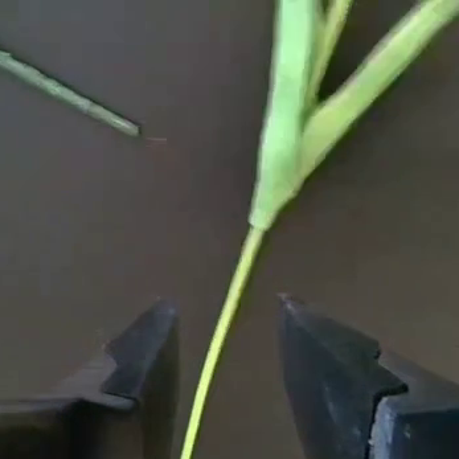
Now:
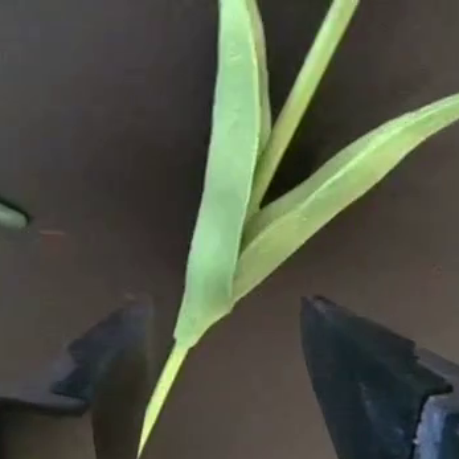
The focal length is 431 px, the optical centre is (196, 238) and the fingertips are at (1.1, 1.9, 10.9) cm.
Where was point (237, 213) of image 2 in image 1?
[295, 96]
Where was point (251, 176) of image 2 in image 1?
[306, 63]
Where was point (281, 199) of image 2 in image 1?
[329, 96]
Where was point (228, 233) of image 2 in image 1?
[290, 118]
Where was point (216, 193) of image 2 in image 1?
[280, 80]
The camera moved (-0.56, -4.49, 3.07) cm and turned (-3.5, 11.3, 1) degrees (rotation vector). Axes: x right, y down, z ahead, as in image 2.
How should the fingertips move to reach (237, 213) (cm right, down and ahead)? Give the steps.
Match in image 1: (295, 96)
Lens distortion: small
Without the rotation = (295, 96) rotated by (3.5, -11.3, -1) degrees = (207, 69)
Shift in y = 69 - 213 = -144 px
Pixels from centre = 69 - 238 = -169 px
Depth = (focal length * move down - pixels from centre * move ahead) / shift = (431 * (-4.49) - (-169) * 3.07) / (-144) = (-1935.19 - (-518.83)) / (-144) = -1416.36 / (-144) = 9.8 cm
Right of the camera = (x - centre x) * depth / focal length = (237 - 196) * 9.8 / 431 = 0.9 cm
Down from the camera = (y - centre y) * depth / focal length = (213 - 238) * 9.8 / 431 = -0.6 cm
Offset = (right, down, depth) - fingertips = (0.9, -0.6, 9.8) - (1.1, 1.9, 10.9) = (-0.2, -2.5, -1.1) cm
If I closed now, would that point be between the fingertips? no
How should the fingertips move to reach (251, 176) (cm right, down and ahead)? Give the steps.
Match in image 1: (306, 63)
Lens distortion: small
Without the rotation = (306, 63) rotated by (3.5, -11.3, -1) degrees = (217, 36)
Shift in y = 36 - 176 = -140 px
Pixels from centre = 36 - 238 = -202 px
Depth = (focal length * move down - pixels from centre * move ahead) / shift = (431 * (-4.49) - (-202) * 3.07) / (-140) = (-1935.19 - (-620.14)) / (-140) = -1315.05 / (-140) = 9.4 cm
Right of the camera = (x - centre x) * depth / focal length = (251 - 196) * 9.4 / 431 = 1.2 cm
Down from the camera = (y - centre y) * depth / focal length = (176 - 238) * 9.4 / 431 = -1.4 cm
Offset = (right, down, depth) - fingertips = (1.2, -1.4, 9.4) - (1.1, 1.9, 10.9) = (0.1, -3.3, -1.5) cm
If I closed now, would that point be between the fingertips? no
